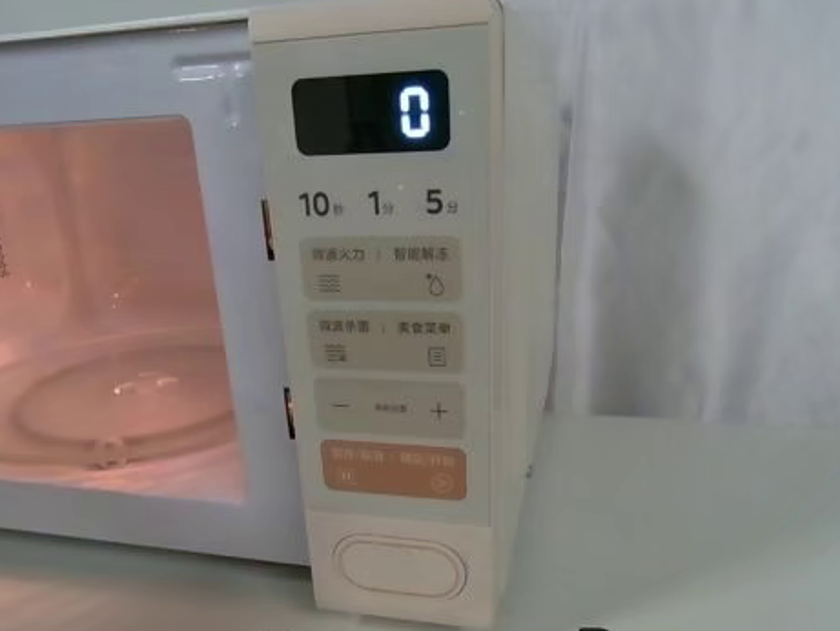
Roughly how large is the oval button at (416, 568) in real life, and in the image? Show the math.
Actual span ≈ 5.6 cm
Edges: (336, 560), (465, 573)
Span in the image = √((465 - 336)² + (573 - 560)²) = 130 px
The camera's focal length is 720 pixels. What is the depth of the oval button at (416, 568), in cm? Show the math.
Depth = focal length · actual span / span in the image = 720 · 5.6 / 130 = 31.0 cm
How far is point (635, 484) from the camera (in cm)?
44.3
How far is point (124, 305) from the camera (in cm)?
62.8
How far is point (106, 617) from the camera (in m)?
0.34
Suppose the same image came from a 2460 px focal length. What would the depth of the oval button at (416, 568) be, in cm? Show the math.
Depth = focal length · actual span / span in the image = 2460 · 5.6 / 130 = 106.0 cm
